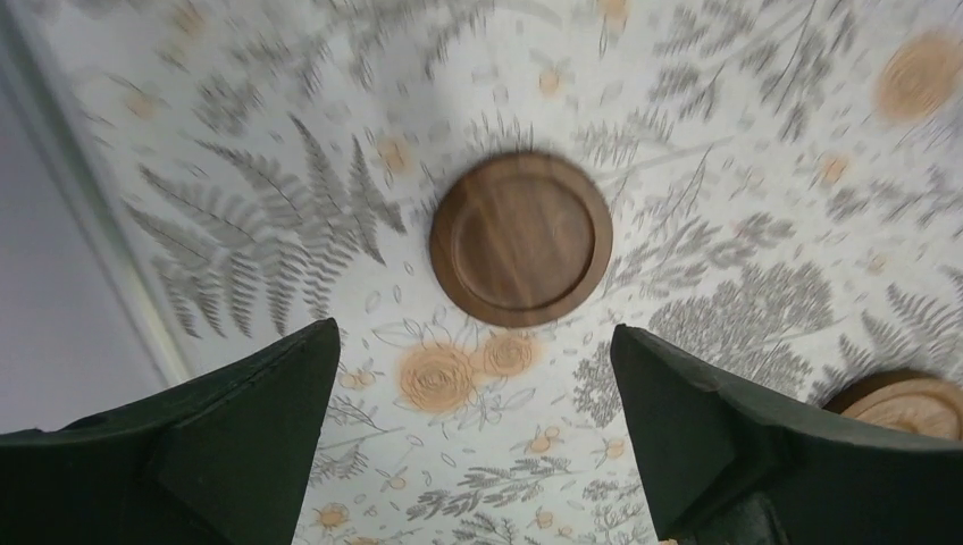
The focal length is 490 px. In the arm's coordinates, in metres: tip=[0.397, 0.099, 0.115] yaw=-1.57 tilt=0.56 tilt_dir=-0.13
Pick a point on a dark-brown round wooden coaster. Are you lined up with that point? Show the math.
Dark-brown round wooden coaster: at (519, 243)
Going straight down, the gripper lands at: (463, 255)
Gap right in the picture ≈ 0.027 m
Gap up in the picture ≈ 0.006 m
Picture right, in the arm's axes = (cos(yaw), sin(yaw)) = (cos(-1.57), sin(-1.57)) = (0.001, -1.000)
Picture up, in the arm's axes = (-sin(yaw), cos(yaw)) = (1.000, 0.001)
Move = gap right * picture right + gap up * picture up = 0.027 * (0.001, -1.000) + 0.006 * (1.000, 0.001) = (0.006, -0.027) m
New position = tip + move = (0.397, 0.099) + (0.006, -0.027) = (0.403, 0.072) m
Length of the move = sqrt(0.006^2 + (-0.027)^2) = 0.028 m
Lined up (within 0.02 m)? 0.028 >= 0.02, so no
